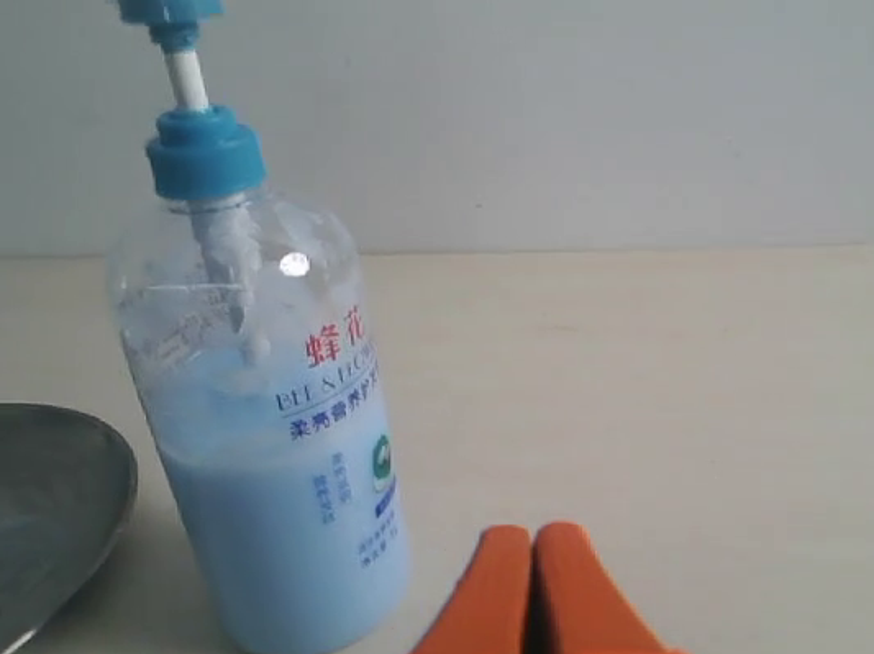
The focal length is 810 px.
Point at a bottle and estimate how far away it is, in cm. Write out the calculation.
Location: (271, 443)
Endpoints: (122, 346), (362, 301)
Span in the image = sqrt((362 - 122)^2 + (346 - 301)^2) = 244 px
Actual span ≈ 8.2 cm
Depth = focal length * actual span / span in the image = 810 * 8.2 / 244 = 27.2 cm
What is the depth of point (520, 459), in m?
0.452
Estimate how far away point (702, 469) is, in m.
0.434
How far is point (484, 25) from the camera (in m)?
0.603
